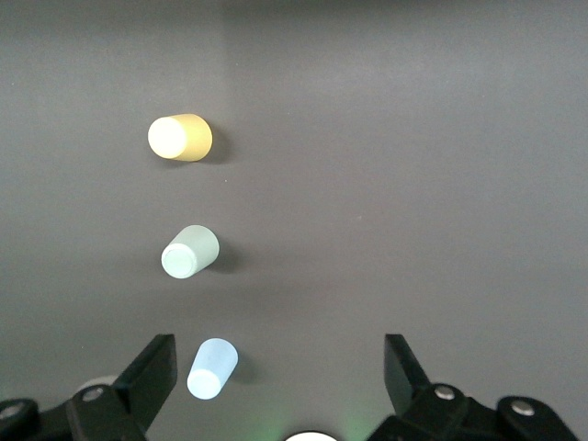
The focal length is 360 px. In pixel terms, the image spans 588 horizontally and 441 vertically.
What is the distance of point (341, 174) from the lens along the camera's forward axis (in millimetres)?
576

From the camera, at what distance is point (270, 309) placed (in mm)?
639

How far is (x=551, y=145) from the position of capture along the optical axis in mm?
546

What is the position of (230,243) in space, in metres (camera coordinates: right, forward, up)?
(-0.115, 0.616, -0.036)

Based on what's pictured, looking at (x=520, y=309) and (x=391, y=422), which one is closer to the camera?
(x=391, y=422)

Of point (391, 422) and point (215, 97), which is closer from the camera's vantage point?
point (391, 422)

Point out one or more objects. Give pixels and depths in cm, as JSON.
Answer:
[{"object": "cups", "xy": [213, 367], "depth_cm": 58.9}]

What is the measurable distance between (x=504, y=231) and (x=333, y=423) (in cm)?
47.4

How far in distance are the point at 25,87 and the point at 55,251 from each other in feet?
0.92

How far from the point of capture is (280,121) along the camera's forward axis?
56.4cm

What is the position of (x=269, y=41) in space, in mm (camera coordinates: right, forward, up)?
(-41, 538, 274)

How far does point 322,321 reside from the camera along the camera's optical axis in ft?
2.09

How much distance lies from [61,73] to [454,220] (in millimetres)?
681

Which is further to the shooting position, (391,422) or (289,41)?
(289,41)

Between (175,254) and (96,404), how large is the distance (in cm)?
45.1

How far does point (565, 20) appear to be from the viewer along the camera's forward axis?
50.7 centimetres

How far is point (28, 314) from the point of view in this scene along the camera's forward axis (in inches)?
26.48

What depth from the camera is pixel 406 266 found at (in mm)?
605
